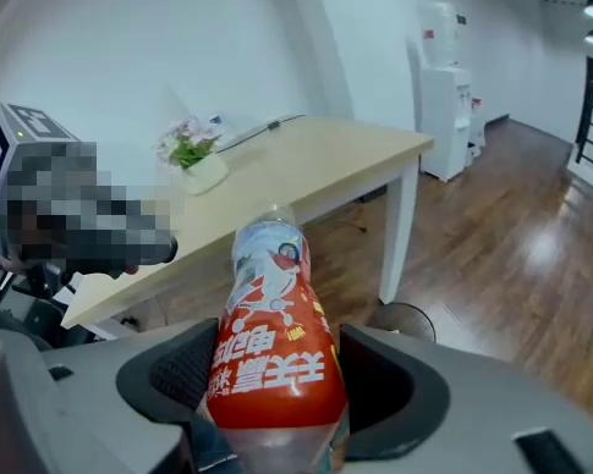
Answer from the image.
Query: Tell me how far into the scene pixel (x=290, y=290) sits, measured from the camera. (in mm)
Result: 105
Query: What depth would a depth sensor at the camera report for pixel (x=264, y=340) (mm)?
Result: 82
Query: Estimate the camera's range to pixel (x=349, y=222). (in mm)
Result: 1254
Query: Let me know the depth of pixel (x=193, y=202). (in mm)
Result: 423
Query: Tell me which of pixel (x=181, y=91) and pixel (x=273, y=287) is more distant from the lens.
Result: pixel (x=181, y=91)
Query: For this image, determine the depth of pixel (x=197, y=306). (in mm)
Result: 1141
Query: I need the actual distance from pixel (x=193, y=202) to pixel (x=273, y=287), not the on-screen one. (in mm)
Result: 420
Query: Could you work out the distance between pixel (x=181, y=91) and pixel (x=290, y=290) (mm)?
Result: 1231
